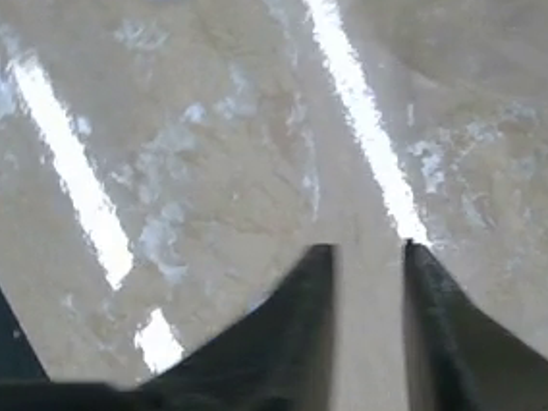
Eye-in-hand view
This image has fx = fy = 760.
From where this photo was taken, how far away is point (325,222)? Answer: 40.8 cm
Depth reading at point (282,4)? Answer: 38.4 cm
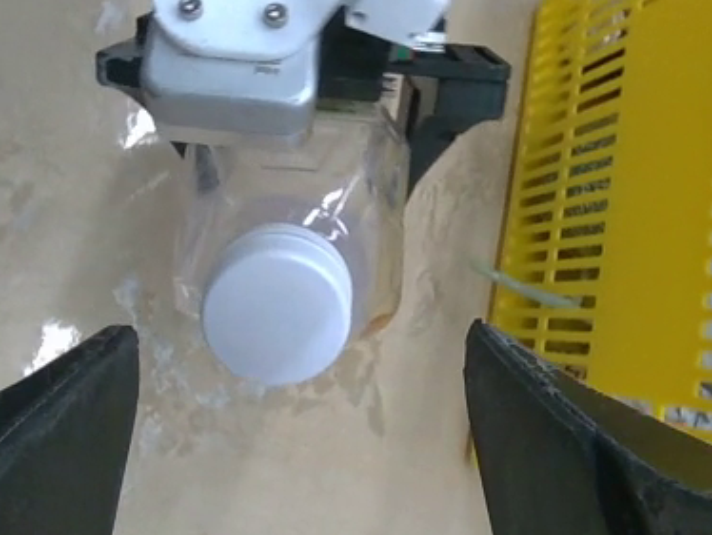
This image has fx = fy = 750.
From where this photo was taken, how far away is point (286,179)? Answer: 22.0 cm
Depth reading at point (217,25)? Answer: 17.3 cm
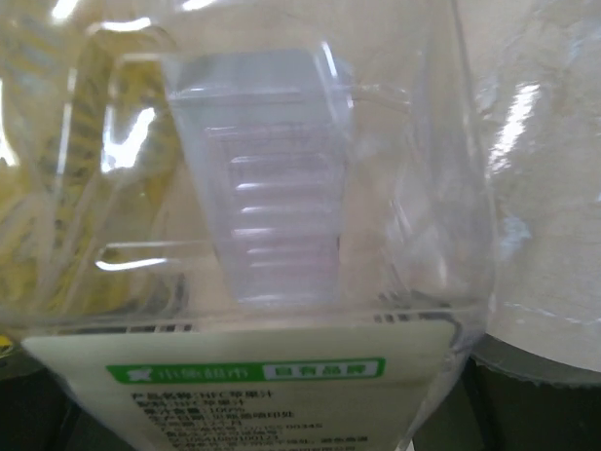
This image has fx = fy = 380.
From where this photo was taken, how far away is point (419,176)? Answer: 24.6 cm
Depth reading at point (538,39)? Answer: 20.8 cm
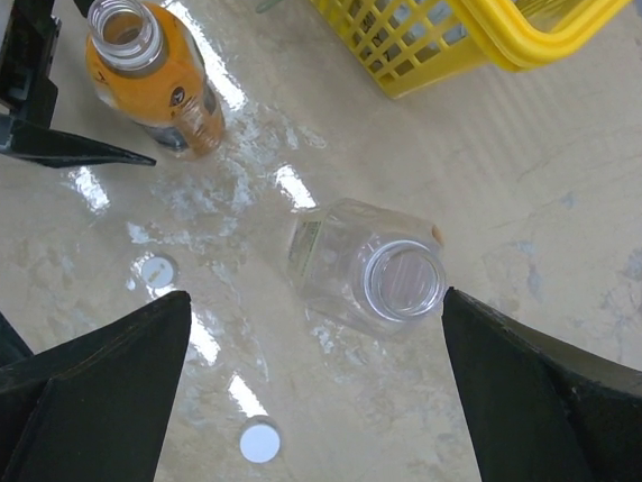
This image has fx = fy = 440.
From where this photo was taken, how far away is point (440,14)? Answer: 25.3 cm
Depth reading at point (487,173)? Answer: 45.6 cm
